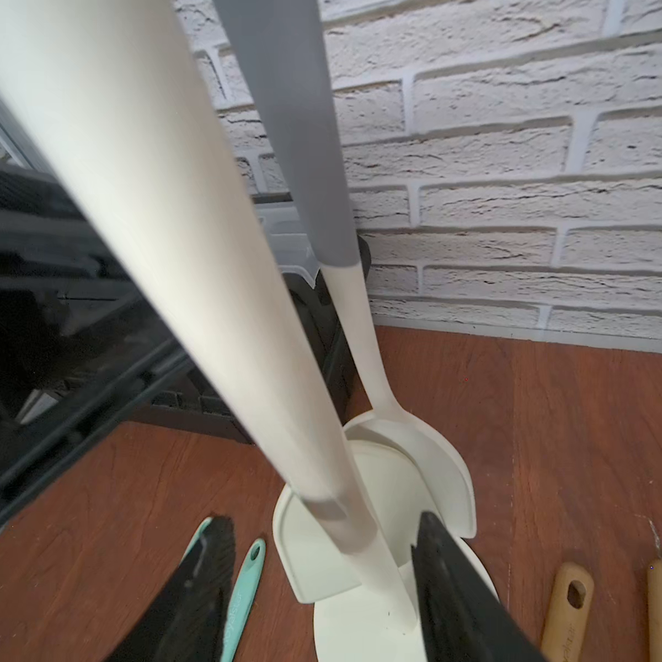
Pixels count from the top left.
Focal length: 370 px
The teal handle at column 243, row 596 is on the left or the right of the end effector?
left
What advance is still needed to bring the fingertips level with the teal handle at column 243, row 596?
about 12.0 centimeters
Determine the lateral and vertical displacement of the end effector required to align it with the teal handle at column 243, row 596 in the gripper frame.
left by 7.0 centimeters and down by 23.9 centimeters
